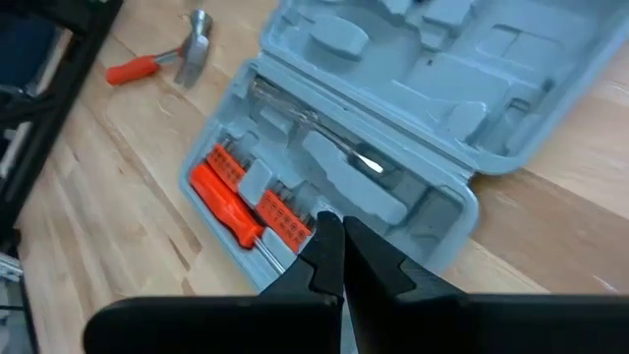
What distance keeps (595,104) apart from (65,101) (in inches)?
24.31

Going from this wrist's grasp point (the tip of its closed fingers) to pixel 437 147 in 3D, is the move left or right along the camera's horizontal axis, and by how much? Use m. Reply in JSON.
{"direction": "right", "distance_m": 0.052}

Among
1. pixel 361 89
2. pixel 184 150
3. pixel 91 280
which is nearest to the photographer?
pixel 361 89

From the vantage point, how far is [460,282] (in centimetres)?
16.4

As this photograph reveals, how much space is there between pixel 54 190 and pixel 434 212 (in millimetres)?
540

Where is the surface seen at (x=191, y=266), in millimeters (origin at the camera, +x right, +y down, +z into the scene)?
(-107, 76, 274)

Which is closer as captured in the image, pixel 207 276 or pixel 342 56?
pixel 342 56

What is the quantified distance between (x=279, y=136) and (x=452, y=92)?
12.0 centimetres

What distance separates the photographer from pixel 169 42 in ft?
1.237

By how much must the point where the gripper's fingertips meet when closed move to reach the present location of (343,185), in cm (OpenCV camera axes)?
(0.6, -1.4, 8.3)

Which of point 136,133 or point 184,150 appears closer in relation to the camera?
point 184,150

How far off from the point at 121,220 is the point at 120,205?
0.064 feet

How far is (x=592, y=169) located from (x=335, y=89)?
0.137m

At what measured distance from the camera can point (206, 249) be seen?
0.880ft

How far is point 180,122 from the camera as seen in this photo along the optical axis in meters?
0.329

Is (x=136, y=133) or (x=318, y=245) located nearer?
(x=318, y=245)

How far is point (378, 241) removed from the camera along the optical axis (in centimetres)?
8.3

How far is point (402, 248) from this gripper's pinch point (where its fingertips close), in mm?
80

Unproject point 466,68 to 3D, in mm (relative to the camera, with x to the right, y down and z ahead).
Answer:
(85, -62, 181)

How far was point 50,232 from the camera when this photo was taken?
1.462 feet

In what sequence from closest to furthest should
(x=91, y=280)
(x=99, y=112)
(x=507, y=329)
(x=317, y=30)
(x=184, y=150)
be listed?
(x=507, y=329), (x=317, y=30), (x=184, y=150), (x=91, y=280), (x=99, y=112)

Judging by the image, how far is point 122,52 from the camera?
0.442 meters

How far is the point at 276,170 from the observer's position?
22.8cm

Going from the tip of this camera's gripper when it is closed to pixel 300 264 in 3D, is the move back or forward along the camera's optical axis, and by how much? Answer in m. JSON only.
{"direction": "back", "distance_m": 0.039}

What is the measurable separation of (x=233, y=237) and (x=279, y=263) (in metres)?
0.043

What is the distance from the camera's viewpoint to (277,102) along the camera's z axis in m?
0.236

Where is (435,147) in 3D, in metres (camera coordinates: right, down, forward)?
(0.062, -0.015, 0.164)
